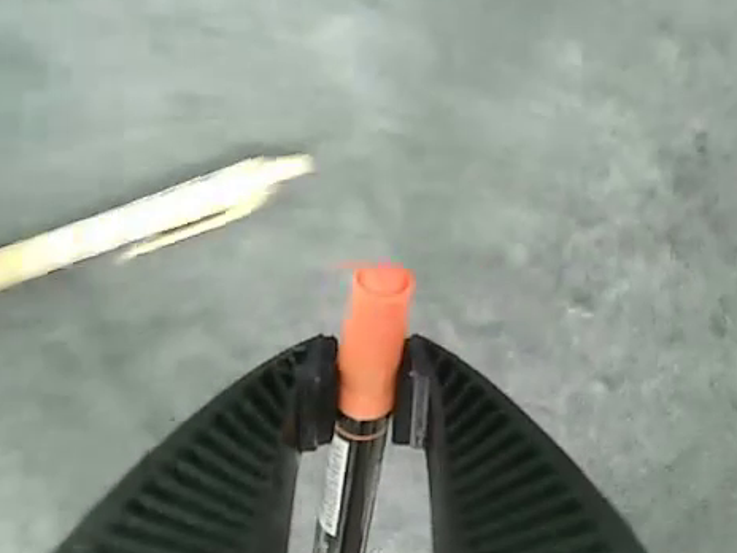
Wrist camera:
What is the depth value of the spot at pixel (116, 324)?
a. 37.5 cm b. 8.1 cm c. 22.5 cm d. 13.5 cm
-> c. 22.5 cm
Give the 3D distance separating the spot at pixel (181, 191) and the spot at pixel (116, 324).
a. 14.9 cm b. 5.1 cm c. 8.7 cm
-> b. 5.1 cm
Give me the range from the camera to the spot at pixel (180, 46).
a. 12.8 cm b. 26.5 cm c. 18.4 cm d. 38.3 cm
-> c. 18.4 cm
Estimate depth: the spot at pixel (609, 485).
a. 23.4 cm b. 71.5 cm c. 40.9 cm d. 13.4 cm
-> a. 23.4 cm
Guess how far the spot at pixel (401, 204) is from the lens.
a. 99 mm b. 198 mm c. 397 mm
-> b. 198 mm
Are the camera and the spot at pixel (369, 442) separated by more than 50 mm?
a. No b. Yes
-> b. Yes
